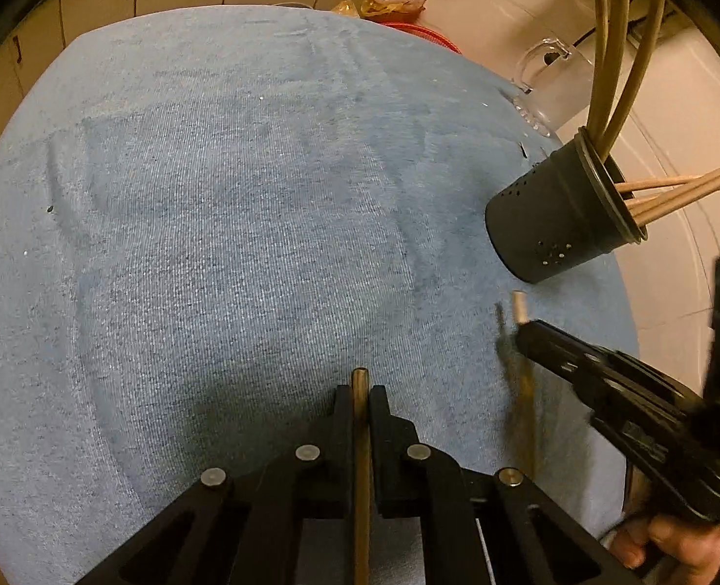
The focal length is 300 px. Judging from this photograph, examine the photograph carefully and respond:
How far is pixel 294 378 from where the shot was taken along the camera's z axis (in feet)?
0.383

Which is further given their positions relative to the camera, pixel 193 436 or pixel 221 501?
pixel 193 436

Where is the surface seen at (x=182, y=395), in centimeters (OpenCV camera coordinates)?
(-6.9, 3.9, 9.7)

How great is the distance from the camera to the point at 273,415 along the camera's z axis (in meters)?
0.109

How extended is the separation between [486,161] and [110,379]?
296 millimetres

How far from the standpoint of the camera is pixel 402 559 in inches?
4.10

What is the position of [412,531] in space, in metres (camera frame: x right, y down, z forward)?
(0.027, 0.117, 0.112)

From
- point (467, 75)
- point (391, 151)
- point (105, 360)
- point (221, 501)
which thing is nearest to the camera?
point (221, 501)

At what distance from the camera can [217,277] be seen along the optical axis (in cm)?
11.7

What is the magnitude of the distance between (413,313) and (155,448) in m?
0.134

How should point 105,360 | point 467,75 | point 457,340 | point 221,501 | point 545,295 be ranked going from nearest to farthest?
1. point 221,501
2. point 105,360
3. point 457,340
4. point 545,295
5. point 467,75

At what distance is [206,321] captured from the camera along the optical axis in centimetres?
11.0

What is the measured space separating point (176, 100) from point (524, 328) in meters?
0.253

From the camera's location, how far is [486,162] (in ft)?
0.750

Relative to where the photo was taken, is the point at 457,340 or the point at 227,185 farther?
the point at 457,340

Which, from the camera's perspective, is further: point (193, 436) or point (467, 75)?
point (467, 75)

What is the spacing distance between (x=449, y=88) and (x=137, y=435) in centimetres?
37.6

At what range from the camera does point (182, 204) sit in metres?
0.119

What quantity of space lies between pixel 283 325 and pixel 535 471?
0.188 m

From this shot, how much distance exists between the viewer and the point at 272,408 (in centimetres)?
10.9

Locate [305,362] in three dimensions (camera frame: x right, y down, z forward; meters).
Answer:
(-0.023, 0.029, 0.121)

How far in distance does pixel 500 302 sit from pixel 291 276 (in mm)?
130

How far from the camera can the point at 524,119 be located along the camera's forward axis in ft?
1.066
